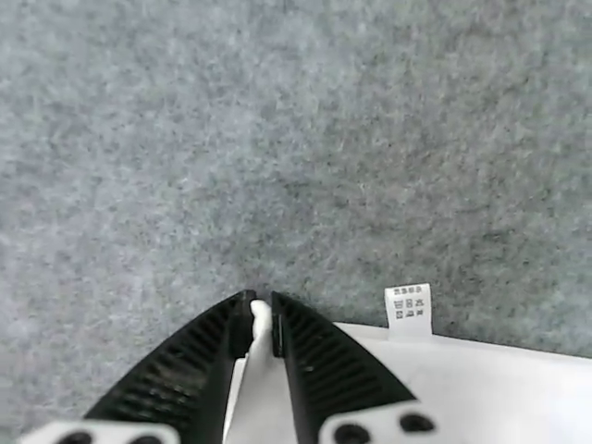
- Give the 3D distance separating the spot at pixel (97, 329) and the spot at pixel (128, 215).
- 1.5 inches.
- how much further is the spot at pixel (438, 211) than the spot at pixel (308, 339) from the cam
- 1.0 inches.
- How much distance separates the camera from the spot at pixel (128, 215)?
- 4.8 inches.
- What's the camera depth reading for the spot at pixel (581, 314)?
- 5.5 inches.
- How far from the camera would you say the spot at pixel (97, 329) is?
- 5.1 inches.
